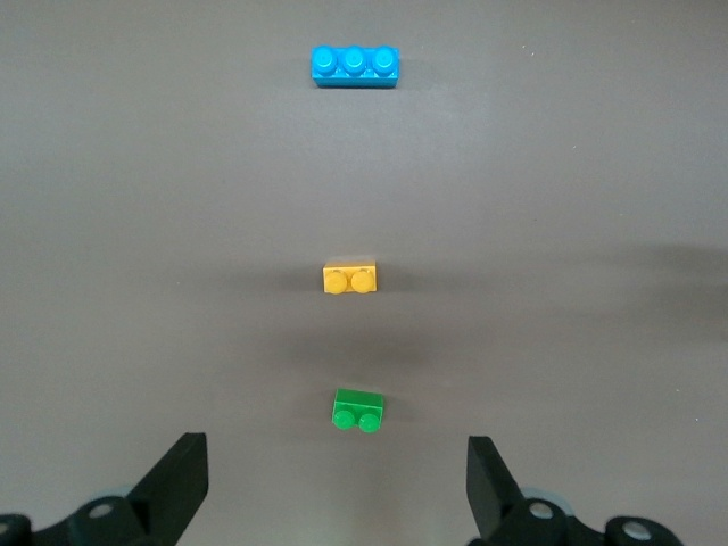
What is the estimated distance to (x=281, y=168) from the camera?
532 mm

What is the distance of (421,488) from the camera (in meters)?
0.625

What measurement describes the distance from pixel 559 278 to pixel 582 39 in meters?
0.281

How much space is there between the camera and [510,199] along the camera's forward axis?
541mm

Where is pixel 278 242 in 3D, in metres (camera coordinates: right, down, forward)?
(-0.112, -0.044, 0.551)

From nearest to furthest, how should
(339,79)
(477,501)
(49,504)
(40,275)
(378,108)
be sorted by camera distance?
(477,501) < (339,79) < (378,108) < (40,275) < (49,504)

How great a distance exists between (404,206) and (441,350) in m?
0.195

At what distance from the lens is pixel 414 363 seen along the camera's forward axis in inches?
23.02

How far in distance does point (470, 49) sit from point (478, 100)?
5.7cm

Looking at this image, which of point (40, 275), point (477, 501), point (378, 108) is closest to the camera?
point (477, 501)

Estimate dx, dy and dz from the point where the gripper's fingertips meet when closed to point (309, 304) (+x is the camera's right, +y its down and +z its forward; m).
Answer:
(-0.064, -0.028, 0.403)

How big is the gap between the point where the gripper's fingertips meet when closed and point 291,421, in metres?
0.468

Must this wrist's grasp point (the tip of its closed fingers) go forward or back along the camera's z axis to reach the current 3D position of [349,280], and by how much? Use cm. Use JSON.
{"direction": "forward", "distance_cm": 35.8}

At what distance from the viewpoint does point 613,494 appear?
0.628 metres

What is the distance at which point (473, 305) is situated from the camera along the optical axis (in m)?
0.568

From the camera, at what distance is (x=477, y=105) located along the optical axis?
0.518 m

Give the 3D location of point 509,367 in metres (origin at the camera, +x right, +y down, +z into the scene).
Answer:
(0.189, 0.120, 0.587)

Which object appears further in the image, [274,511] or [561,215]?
[274,511]

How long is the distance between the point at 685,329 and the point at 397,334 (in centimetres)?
38.1

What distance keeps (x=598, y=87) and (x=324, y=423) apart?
1.789 feet

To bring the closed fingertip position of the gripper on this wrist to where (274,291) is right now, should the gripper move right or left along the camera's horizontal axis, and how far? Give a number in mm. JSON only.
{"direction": "left", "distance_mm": 108}

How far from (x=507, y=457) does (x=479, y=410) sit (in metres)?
0.086

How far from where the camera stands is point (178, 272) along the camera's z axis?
1.832 feet

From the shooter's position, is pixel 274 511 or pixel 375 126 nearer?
pixel 375 126

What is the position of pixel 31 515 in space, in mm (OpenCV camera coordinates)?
(-485, 343, 632)

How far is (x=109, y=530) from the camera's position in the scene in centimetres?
9.9

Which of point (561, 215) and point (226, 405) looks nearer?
point (561, 215)
